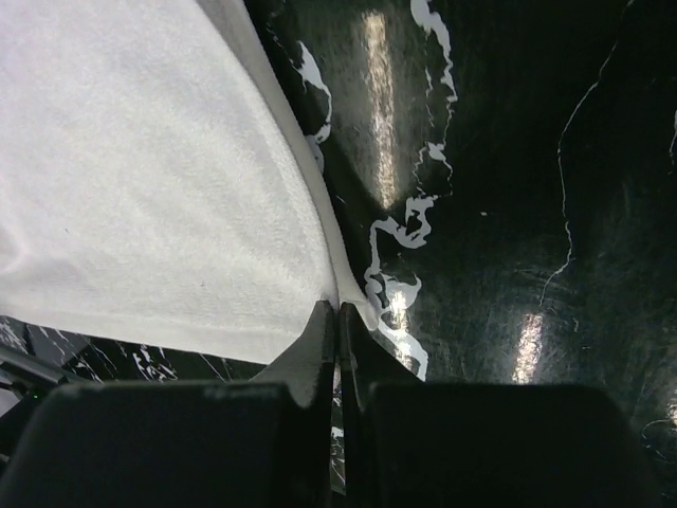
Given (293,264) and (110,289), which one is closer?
(293,264)

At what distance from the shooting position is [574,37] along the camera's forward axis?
93 mm

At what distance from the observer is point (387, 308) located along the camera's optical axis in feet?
0.555

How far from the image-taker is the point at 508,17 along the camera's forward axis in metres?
0.096

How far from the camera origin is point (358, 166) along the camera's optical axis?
137 millimetres

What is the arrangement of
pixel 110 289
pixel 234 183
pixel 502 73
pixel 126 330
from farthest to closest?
pixel 126 330
pixel 110 289
pixel 234 183
pixel 502 73

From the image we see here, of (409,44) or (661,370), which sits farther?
(661,370)

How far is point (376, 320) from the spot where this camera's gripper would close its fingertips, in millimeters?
32

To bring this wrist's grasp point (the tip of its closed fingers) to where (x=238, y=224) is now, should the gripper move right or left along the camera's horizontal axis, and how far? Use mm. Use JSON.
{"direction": "left", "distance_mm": 41}

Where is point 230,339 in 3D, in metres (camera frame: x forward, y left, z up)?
(0.227, 0.062, -0.044)

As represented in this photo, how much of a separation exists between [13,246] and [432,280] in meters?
0.284

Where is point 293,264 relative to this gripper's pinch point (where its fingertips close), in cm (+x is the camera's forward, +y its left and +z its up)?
(1.8, 1.8, 1.7)

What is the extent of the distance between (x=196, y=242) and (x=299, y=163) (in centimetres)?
8.0

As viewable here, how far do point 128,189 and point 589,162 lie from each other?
18.5 cm

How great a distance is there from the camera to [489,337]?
0.154 m

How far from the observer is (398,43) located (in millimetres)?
110

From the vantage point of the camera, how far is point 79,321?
0.991 ft

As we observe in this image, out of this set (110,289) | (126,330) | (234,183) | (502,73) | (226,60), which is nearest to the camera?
(502,73)

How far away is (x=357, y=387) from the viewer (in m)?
0.076

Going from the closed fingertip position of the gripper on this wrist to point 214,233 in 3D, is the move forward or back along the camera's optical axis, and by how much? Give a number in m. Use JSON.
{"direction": "forward", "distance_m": 0.032}

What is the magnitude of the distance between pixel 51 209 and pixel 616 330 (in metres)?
0.276

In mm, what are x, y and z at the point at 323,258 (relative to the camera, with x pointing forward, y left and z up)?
(152, 7, 0)

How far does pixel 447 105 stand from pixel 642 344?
0.097 metres

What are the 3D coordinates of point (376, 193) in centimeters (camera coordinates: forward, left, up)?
(14.0, -1.1, 2.2)

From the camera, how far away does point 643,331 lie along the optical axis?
12.6cm

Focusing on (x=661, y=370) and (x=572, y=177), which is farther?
(x=661, y=370)

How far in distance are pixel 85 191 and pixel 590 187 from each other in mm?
220
